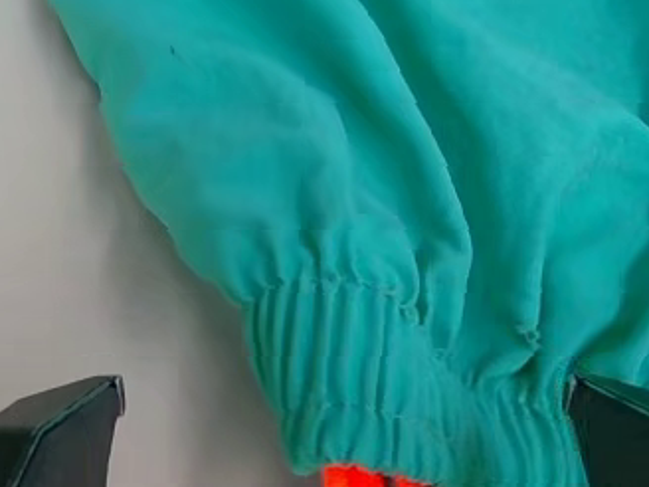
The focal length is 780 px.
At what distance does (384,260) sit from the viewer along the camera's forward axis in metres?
0.120

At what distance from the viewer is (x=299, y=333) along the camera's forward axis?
109 mm

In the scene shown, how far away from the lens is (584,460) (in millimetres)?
93

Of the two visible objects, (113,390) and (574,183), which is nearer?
(113,390)

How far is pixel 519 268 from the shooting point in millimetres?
133

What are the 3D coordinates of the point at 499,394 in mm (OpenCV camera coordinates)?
(28, 24, 122)

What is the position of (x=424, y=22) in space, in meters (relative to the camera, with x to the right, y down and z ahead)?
(0.019, -0.041, 0.151)

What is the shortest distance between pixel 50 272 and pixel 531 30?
11.7cm

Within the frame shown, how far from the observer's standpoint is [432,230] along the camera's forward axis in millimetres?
130

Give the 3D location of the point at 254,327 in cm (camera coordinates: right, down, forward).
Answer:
(-1.1, 1.3, 11.5)

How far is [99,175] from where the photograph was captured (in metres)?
0.135

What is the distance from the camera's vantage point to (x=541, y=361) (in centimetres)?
12.8

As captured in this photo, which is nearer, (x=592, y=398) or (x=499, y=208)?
(x=592, y=398)

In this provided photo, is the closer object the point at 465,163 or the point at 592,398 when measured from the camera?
the point at 592,398

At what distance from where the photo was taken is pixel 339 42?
140mm

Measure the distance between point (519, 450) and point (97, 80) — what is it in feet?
0.312

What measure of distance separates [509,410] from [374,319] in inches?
1.10

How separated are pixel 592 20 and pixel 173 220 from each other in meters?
0.116

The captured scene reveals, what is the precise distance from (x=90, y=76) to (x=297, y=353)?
2.78 inches

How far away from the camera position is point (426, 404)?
0.110m
